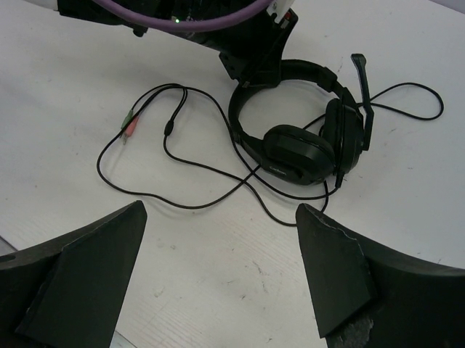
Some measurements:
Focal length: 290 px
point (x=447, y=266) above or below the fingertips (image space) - below
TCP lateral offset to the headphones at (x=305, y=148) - 0.083 m to the right
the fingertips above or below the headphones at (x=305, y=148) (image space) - below
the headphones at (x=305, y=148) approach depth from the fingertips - 0.134 m
